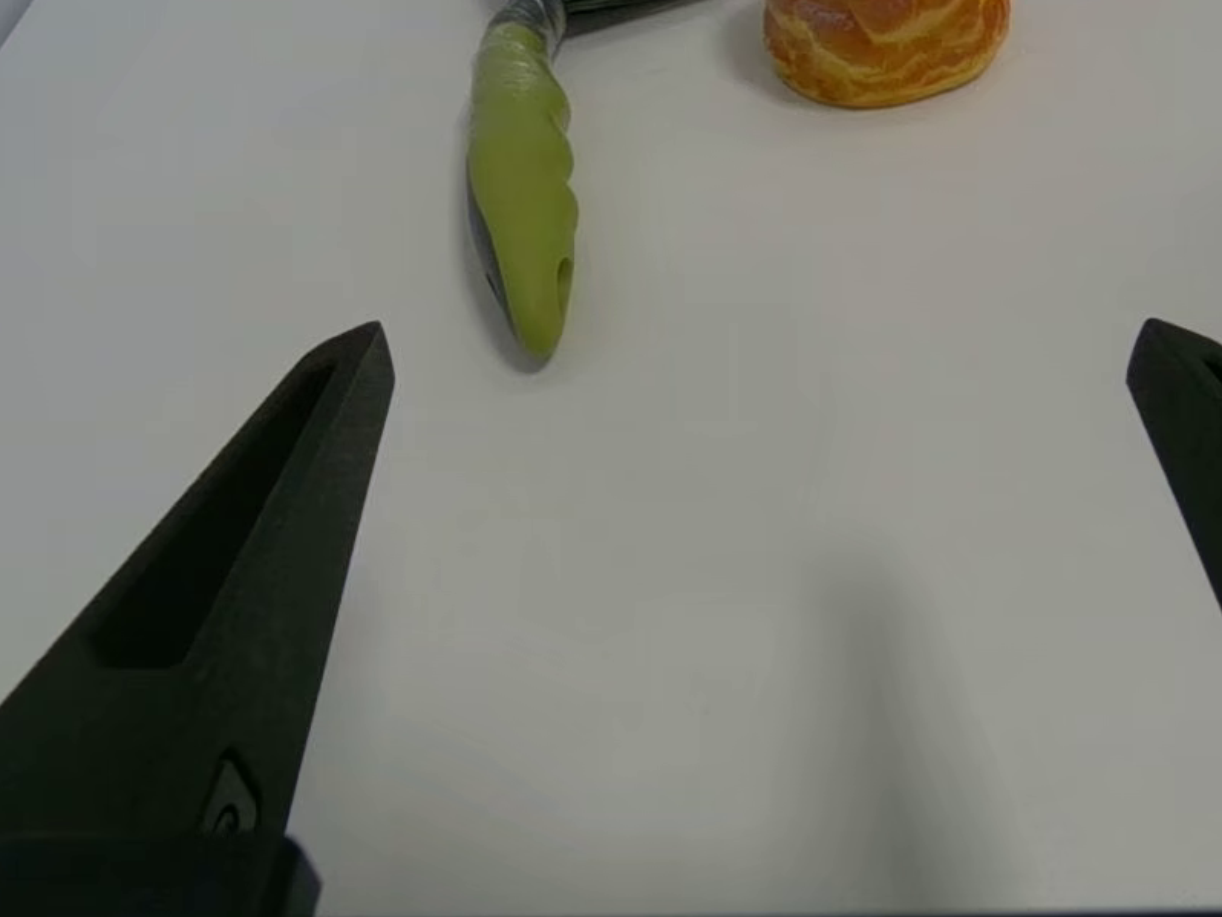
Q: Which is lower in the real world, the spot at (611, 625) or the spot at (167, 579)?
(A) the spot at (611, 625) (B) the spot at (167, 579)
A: (A)
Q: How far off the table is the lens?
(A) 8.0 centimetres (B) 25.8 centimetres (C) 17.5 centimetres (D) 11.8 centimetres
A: (C)
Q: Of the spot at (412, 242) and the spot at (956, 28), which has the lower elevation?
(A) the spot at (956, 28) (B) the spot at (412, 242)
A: (B)
